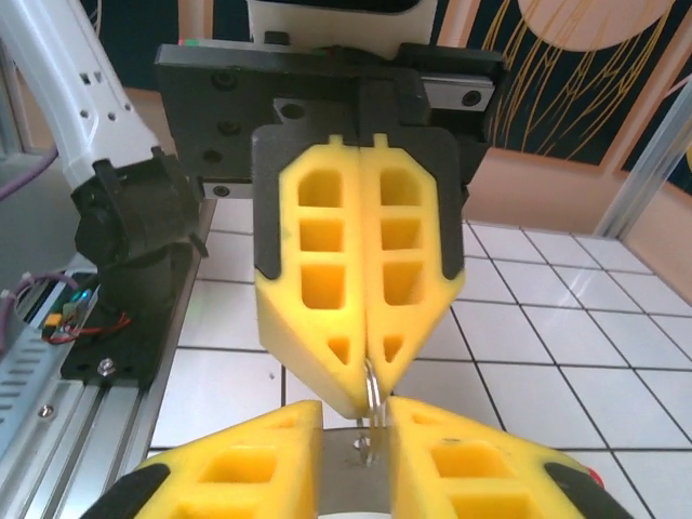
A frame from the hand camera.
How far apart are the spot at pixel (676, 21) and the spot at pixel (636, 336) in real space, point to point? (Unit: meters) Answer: ~0.466 meters.
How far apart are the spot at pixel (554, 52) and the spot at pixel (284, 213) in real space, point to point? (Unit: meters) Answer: ~0.688 meters.
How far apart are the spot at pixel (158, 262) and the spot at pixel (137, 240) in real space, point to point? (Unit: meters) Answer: ~0.047 meters.
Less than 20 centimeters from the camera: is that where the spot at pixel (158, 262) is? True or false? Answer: False.
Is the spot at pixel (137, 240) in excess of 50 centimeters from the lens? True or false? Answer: False.
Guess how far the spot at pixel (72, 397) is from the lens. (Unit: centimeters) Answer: ~33.0 centimeters.
